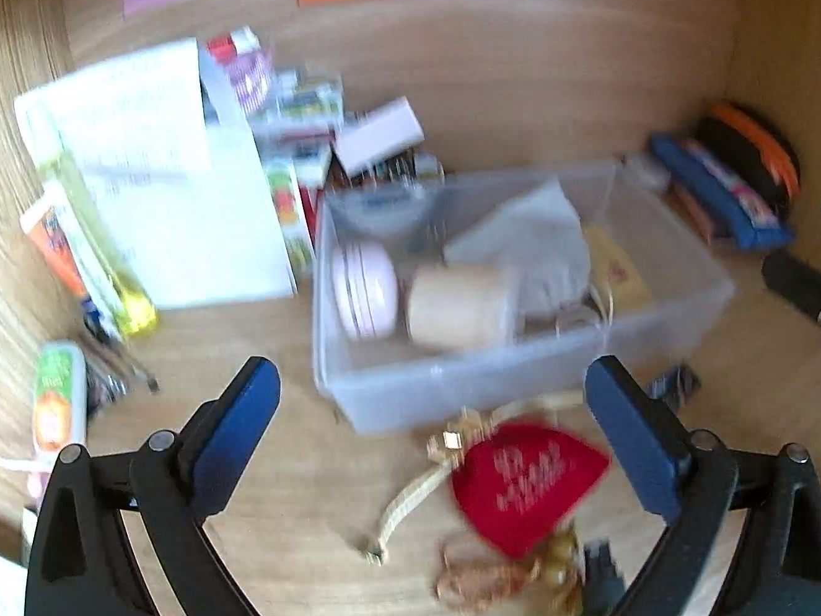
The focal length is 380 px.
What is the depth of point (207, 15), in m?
0.248
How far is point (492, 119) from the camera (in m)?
0.375
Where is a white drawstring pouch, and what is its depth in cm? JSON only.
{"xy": [526, 243], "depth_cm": 26.9}
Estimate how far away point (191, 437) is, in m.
0.063
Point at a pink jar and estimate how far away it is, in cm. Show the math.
Pixel: (366, 290)
Edges: (359, 243), (372, 338)
Size in pixels = √((372 − 359)² + (338 − 243)²) = 96 px
Actual size ≈ 6.2 cm
Depth = focal length × actual size / size in pixels = 380 × 6.2 / 96 = 24.5 cm
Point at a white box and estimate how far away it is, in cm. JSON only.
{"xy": [377, 134], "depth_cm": 29.3}
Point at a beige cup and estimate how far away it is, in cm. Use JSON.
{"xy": [460, 307], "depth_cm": 21.4}
